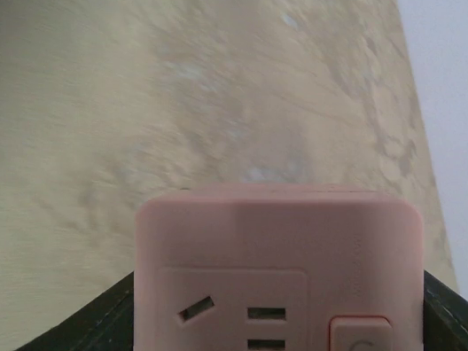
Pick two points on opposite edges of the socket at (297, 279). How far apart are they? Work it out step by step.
Physical size ≈ 5.8 cm
Edges: (135, 279), (422, 279)
Apparent size = 422 - 135 = 287 px
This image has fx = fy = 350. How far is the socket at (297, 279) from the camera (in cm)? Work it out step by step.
Distance = focal length * physical size / apparent size = 350 * 5.8 / 287 = 7.1 cm
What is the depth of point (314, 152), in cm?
26.2
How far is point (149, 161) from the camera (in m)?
0.17
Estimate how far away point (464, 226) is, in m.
0.41
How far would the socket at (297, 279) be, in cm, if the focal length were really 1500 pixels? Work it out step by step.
Distance = focal length * physical size / apparent size = 1500 * 5.8 / 287 = 30.3 cm
